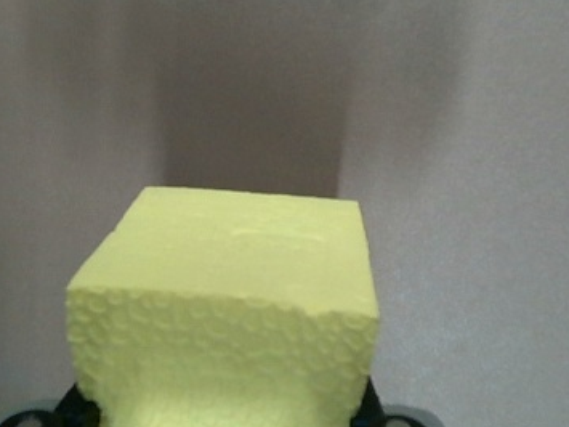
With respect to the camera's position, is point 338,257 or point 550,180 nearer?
point 338,257

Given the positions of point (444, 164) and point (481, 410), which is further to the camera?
point (481, 410)

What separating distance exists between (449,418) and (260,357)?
0.449 feet

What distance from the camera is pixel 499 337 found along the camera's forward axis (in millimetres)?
221

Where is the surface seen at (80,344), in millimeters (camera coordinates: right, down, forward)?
(-39, 25, 122)

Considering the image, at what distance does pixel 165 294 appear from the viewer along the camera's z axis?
11.6 centimetres

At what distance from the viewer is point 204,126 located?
0.21 m

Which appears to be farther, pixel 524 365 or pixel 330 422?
pixel 524 365

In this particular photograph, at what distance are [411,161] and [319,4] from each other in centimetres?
6.0

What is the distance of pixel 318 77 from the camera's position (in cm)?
20.3

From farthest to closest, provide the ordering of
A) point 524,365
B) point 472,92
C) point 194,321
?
point 524,365 > point 472,92 > point 194,321

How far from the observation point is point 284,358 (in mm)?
120

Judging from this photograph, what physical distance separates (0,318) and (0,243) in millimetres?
31

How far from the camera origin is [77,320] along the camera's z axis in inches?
4.69

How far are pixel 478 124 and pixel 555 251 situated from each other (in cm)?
5.0

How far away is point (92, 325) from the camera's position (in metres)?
0.12

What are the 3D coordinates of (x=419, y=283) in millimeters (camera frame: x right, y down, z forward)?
(46, 24, 219)

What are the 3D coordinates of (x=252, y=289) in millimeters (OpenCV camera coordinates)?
(-6, 14, 119)

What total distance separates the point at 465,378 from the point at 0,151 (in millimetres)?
187

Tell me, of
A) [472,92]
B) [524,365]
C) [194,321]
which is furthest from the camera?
[524,365]

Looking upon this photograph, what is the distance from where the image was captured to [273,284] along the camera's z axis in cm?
12.1

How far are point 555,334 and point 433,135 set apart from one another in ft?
0.27

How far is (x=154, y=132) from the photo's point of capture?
0.708 feet
